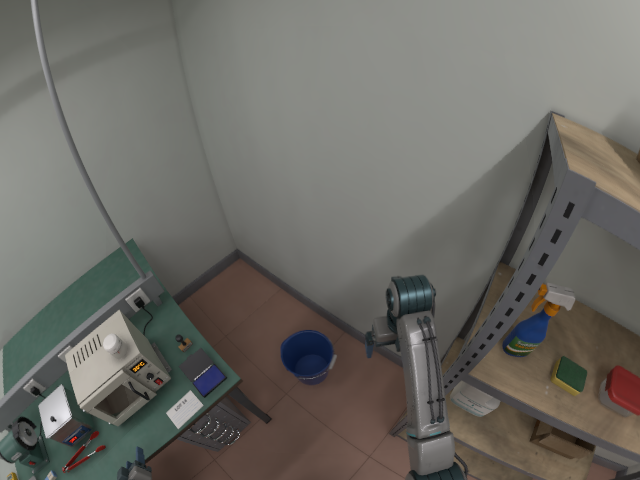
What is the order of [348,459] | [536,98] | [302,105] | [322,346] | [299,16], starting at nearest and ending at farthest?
[536,98] → [299,16] → [302,105] → [348,459] → [322,346]

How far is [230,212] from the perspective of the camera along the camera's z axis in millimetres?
1919

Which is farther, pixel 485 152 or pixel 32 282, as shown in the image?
pixel 32 282

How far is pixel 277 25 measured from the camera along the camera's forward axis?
0.744m

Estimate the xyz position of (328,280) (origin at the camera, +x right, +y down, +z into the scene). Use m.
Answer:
(0.047, 0.224, 1.495)

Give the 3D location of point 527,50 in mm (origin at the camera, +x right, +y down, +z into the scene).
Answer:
(449, -410, 365)

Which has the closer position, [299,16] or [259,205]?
[299,16]

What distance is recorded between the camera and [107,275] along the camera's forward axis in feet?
3.900

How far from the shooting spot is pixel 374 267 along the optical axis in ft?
3.804

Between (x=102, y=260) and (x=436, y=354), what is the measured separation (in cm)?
176.1

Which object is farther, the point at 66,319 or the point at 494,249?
the point at 66,319

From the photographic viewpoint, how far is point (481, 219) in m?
0.695

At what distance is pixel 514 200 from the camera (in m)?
0.592

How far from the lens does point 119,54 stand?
0.940 meters

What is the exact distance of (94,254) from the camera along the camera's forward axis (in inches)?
50.53

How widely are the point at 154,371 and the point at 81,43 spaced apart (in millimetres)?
1583

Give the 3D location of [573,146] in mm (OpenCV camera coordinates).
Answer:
(360, -133, 252)

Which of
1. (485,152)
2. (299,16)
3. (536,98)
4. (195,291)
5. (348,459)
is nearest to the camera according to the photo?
(536,98)

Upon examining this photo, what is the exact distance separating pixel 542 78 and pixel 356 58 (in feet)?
1.661

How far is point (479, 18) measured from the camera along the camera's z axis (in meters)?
0.391

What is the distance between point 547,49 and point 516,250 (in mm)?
551

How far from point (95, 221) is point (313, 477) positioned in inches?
73.63

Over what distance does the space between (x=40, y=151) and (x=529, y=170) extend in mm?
2002
